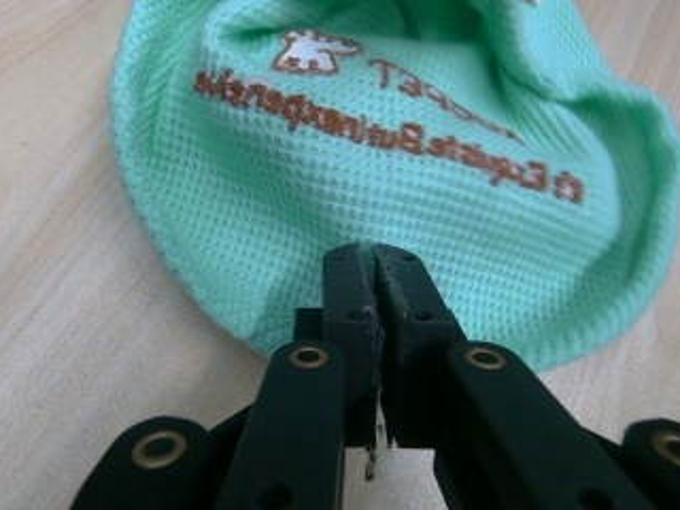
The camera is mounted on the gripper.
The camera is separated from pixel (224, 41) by 4 in.
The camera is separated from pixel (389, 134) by 4 in.
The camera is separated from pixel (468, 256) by 4 in.
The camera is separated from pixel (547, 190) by 4 in.
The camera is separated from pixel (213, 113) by 4 in.
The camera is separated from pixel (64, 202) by 4 in.
